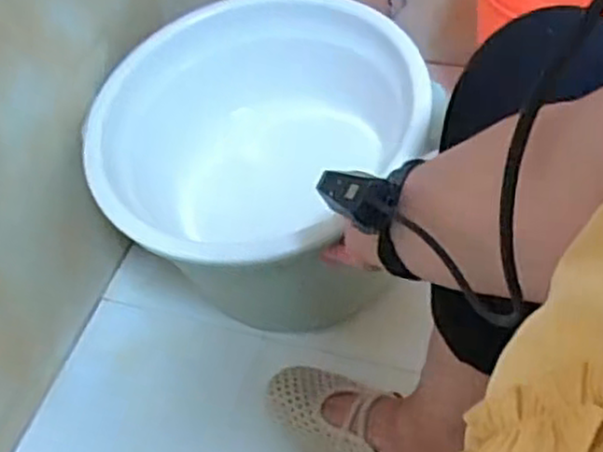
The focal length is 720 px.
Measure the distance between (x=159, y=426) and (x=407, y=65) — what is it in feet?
1.67

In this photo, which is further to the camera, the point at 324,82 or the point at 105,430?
the point at 324,82

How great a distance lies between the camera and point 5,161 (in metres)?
0.75

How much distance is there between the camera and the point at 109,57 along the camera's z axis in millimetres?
909

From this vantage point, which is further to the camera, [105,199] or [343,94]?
[343,94]

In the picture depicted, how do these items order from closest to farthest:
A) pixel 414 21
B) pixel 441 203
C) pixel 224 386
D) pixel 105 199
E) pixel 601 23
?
pixel 441 203
pixel 601 23
pixel 105 199
pixel 224 386
pixel 414 21

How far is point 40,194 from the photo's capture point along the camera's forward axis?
32.28 inches

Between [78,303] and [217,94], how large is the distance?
32.4 centimetres

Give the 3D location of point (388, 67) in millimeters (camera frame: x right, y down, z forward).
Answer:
(105, -191, 865)

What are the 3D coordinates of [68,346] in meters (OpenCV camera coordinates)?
(-0.293, 0.152, 0.911)

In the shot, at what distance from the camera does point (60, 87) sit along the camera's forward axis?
81.6 centimetres

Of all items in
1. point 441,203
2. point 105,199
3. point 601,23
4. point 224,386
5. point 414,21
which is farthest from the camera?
point 414,21

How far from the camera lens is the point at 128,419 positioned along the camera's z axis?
85.4 cm

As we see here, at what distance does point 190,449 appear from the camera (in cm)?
83.0

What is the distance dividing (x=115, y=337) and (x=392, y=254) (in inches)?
20.71

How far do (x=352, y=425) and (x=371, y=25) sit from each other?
1.545ft

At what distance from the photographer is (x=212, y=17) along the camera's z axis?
3.037 feet

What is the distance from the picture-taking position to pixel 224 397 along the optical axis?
86.9cm

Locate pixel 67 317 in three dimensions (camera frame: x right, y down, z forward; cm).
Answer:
(-29.2, 11.4, 90.4)

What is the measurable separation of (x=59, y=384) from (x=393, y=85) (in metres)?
0.55

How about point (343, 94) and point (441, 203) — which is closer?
point (441, 203)

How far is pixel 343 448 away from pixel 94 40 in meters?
0.56

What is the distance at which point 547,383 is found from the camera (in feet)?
0.69
